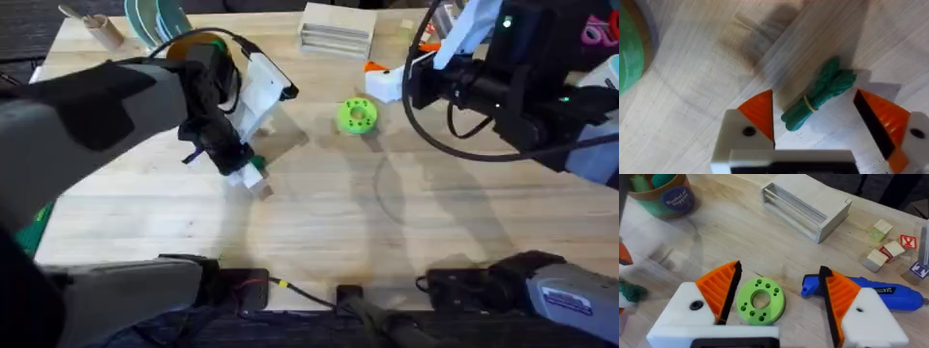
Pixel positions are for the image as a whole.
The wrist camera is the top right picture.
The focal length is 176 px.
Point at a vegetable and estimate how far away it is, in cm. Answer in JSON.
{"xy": [818, 94], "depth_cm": 18.3}
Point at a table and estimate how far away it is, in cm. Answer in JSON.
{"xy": [706, 96], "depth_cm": 22.0}
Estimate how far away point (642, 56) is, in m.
0.168
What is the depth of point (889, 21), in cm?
16.2
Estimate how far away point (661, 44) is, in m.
0.190
